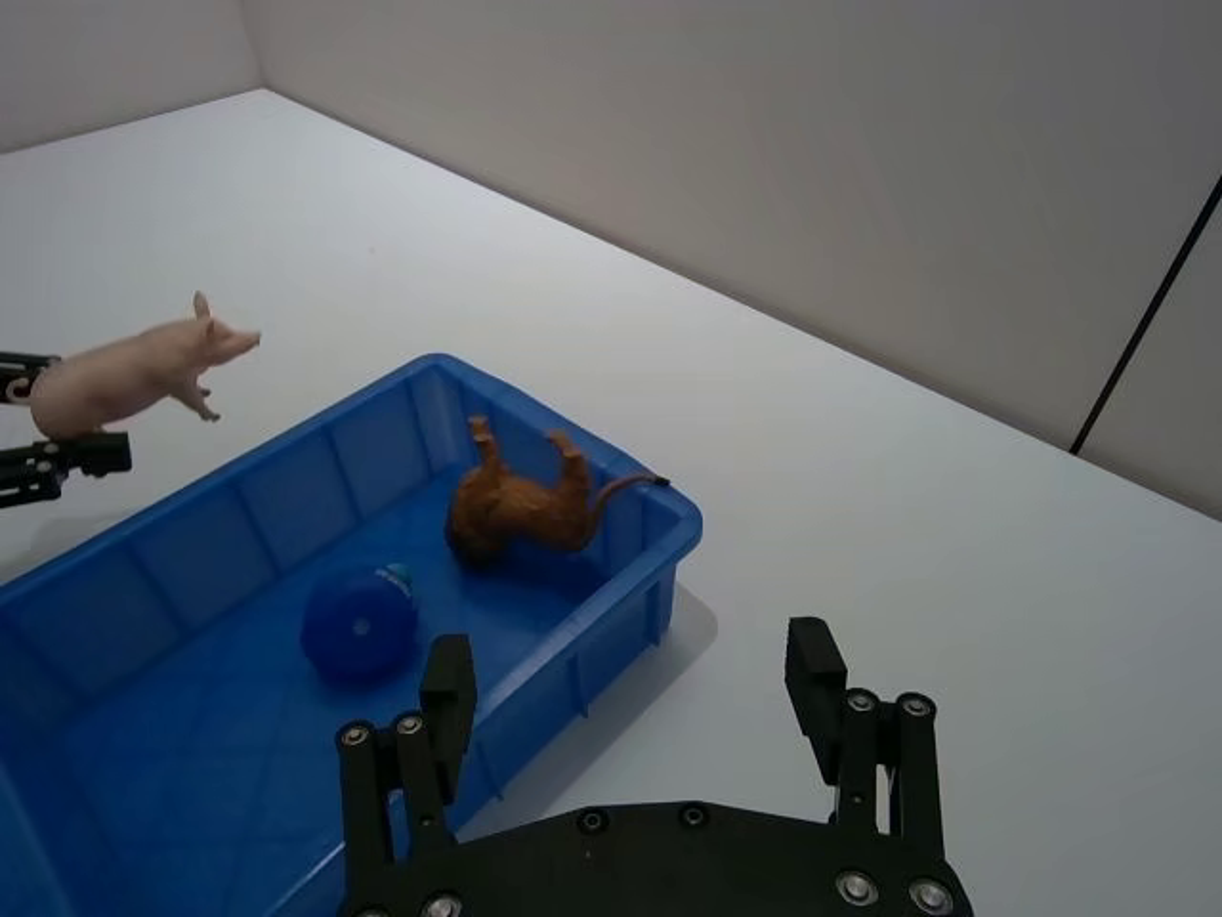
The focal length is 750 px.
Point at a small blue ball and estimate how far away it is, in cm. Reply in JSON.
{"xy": [363, 616], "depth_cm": 31.0}
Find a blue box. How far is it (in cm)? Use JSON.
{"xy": [172, 721], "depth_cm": 31.0}
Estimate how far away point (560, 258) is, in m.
0.57
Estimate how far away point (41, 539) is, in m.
0.39
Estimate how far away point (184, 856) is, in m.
0.27
